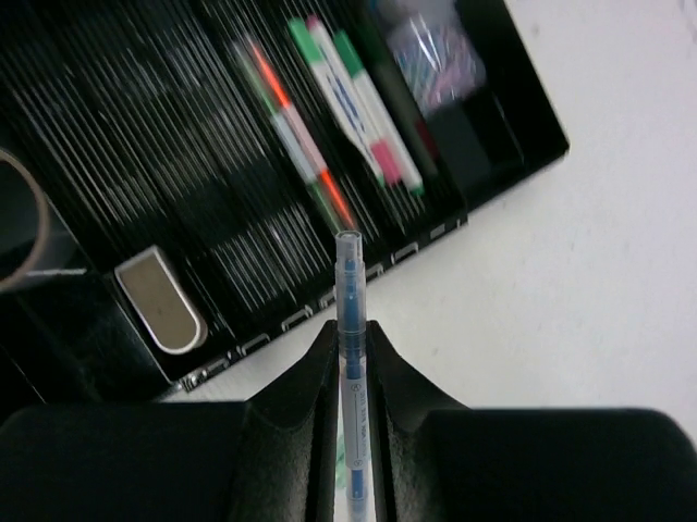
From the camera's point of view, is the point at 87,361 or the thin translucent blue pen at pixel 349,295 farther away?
point at 87,361
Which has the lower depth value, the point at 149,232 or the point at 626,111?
point at 149,232
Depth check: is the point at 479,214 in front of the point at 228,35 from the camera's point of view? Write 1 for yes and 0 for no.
0
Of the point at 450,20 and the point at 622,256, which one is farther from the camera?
point at 622,256
